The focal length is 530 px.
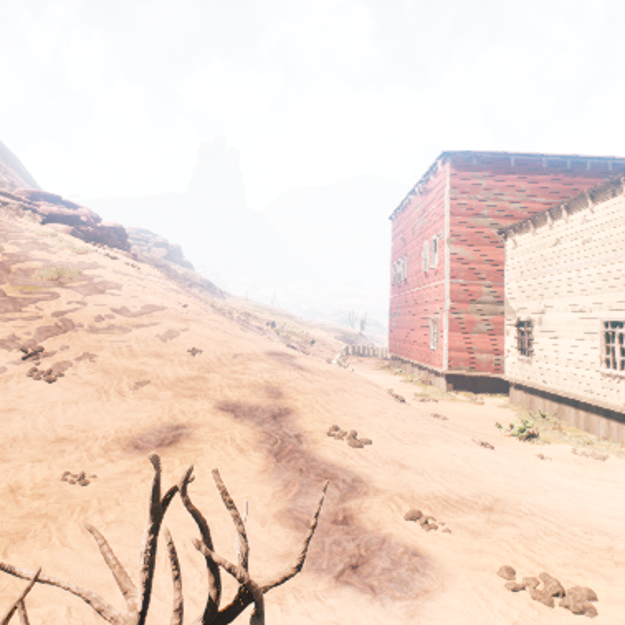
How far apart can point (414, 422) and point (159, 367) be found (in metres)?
5.41

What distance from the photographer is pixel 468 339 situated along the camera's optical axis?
2466 centimetres

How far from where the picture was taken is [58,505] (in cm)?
649

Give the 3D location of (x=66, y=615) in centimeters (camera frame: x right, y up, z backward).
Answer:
(-206, -248, -472)

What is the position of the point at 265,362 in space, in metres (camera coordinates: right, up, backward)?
(-1.17, -1.14, -13.07)

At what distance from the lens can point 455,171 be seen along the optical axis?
24764 mm

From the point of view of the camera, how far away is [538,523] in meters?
7.71

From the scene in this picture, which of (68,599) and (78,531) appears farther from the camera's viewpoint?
(78,531)

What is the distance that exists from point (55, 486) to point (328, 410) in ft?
17.7

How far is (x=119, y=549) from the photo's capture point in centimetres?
578

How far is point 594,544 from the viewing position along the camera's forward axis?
23.8 ft

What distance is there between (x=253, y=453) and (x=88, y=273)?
957cm

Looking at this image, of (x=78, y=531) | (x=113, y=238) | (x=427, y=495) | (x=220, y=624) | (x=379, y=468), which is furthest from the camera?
(x=113, y=238)

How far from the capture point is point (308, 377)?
1291 cm

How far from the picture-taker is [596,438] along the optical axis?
15259mm

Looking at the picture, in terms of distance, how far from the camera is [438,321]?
2578 centimetres

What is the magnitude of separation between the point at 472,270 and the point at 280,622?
21.7 m

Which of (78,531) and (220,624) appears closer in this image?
(220,624)

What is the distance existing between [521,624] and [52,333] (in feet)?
33.9

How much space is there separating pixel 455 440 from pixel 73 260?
1203 centimetres

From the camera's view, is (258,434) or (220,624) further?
(258,434)

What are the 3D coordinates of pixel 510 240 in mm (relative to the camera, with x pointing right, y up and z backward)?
(8313, 3175, -22670)

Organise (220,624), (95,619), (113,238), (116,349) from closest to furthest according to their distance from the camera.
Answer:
(220,624)
(95,619)
(116,349)
(113,238)
